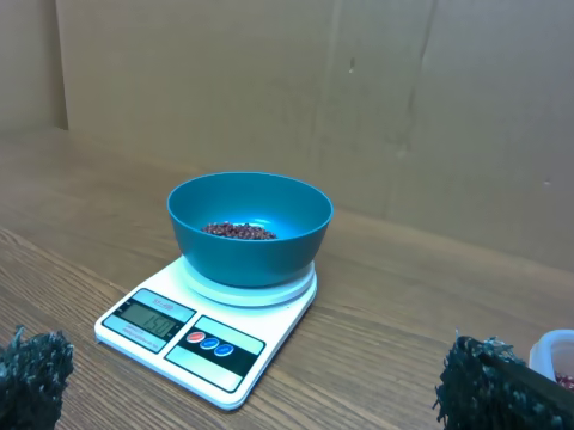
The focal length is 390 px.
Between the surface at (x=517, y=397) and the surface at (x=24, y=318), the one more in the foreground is the surface at (x=517, y=397).
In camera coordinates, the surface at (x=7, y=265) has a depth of 41.9 cm.
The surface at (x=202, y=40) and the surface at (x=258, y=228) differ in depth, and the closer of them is the surface at (x=258, y=228).
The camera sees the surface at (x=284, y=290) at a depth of 37.2 cm.
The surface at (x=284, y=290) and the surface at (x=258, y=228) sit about 10.9 cm from each other.
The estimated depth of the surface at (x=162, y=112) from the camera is 78.6 cm.
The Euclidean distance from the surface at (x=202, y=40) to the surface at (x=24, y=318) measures 54.5 cm.
